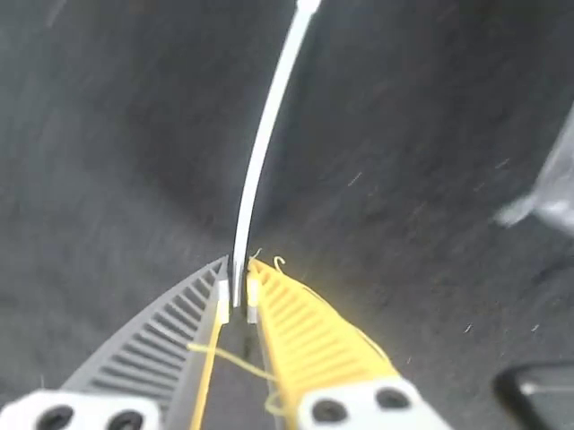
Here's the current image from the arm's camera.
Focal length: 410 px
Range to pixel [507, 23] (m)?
0.109 m
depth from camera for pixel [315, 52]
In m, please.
0.107 m
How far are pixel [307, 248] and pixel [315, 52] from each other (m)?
0.062 m
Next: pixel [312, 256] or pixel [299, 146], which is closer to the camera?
Pixel [299, 146]
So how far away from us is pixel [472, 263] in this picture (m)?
0.146 m
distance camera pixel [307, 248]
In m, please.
0.137 m
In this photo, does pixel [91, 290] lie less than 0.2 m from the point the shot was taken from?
Yes
